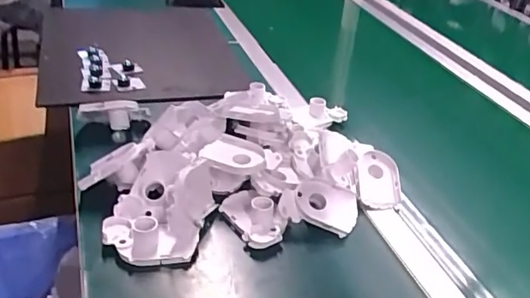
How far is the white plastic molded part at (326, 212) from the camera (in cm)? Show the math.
Edges: (295, 190), (357, 219)
Actual size ~ 8.8 cm
Size in the image = sqrt((357 - 295)**2 + (219 - 190)**2) = 68 px
Focal length ~ 500 px
Depth = focal length * actual size / size in the image = 500 * 8.8 / 68 = 64.7 cm
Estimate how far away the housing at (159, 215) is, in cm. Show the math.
Edges: (159, 150), (159, 265)
Actual size ~ 13.9 cm
Size in the image = 265 - 150 = 115 px
Depth = focal length * actual size / size in the image = 500 * 13.9 / 115 = 60.4 cm
